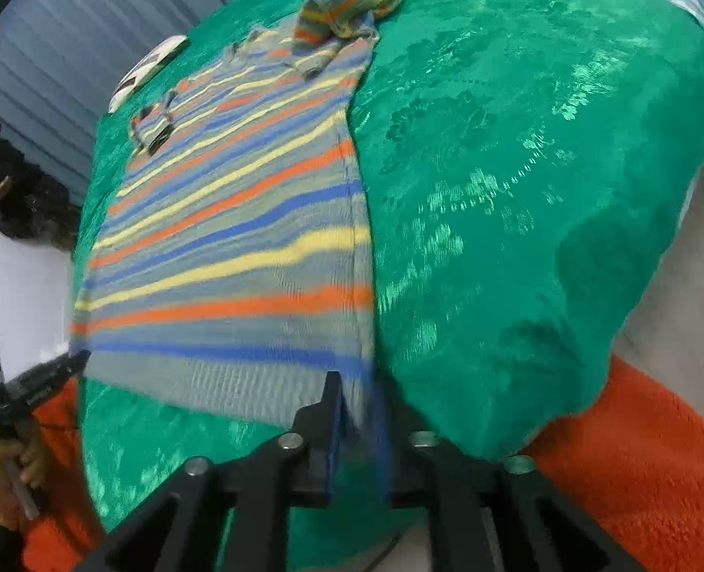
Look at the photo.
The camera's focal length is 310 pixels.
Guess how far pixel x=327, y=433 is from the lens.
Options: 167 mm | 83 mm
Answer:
83 mm
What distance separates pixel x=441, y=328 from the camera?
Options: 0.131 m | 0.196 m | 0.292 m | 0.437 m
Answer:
0.131 m
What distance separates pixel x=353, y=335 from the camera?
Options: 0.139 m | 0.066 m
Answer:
0.139 m
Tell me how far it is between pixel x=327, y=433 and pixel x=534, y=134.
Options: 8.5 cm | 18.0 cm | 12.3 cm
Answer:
18.0 cm
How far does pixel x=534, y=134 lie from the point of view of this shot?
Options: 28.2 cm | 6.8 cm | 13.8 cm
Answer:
13.8 cm
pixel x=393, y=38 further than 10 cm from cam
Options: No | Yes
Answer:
Yes
